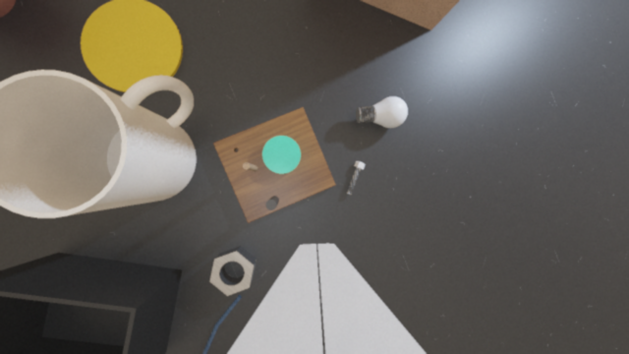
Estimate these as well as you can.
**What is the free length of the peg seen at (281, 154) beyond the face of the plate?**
1 centimeter

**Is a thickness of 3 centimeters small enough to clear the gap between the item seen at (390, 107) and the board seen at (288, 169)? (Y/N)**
Y

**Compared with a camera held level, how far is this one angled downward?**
84°

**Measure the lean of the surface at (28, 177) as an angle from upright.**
0°

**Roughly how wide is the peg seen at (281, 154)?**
4 centimeters

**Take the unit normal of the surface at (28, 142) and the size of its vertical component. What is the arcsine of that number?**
0°

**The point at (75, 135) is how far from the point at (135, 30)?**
12 centimeters

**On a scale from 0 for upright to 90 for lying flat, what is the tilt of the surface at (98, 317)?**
90°

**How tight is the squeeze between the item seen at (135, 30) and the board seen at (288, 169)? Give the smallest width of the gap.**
8 centimeters

